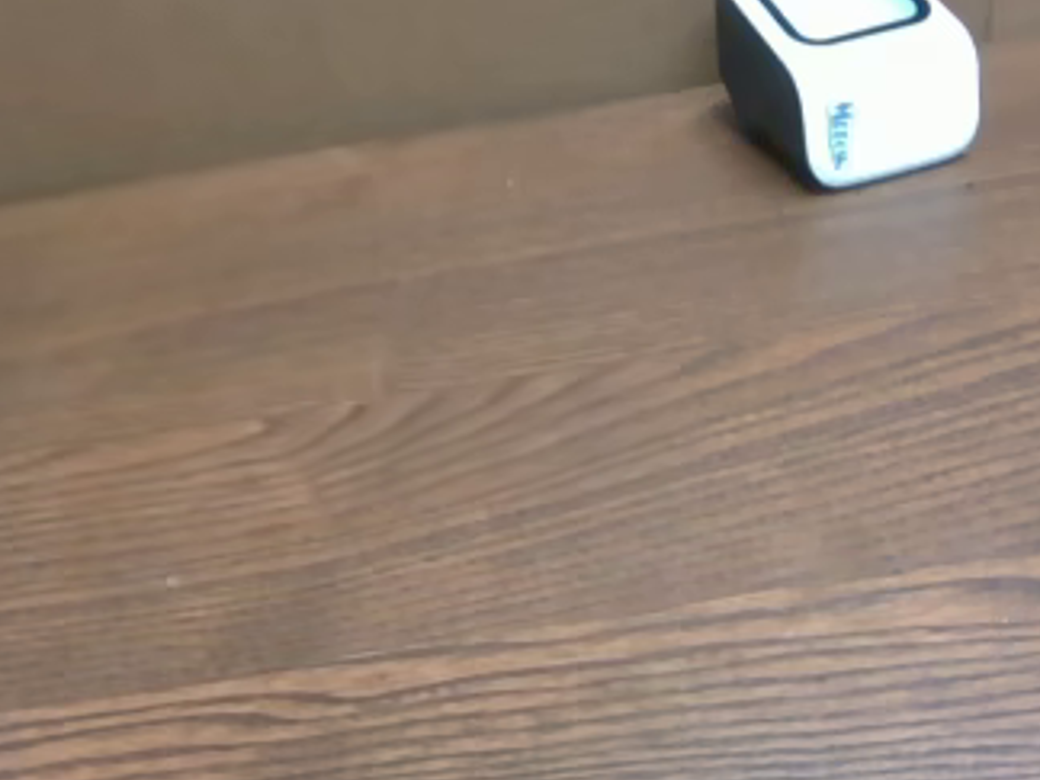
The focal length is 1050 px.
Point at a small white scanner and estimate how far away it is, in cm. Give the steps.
Location: (849, 65)
Edge pixels: (727, 85), (959, 20)
Span in pixels = sqrt((959 - 727)**2 + (85 - 20)**2) = 241 px
True span ~ 11.1 cm
Depth = focal length * true span / span in pixels = 1050 * 11.1 / 241 = 48.4 cm
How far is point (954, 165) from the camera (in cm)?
49.1
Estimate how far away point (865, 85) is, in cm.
46.6
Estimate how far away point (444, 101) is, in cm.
63.0
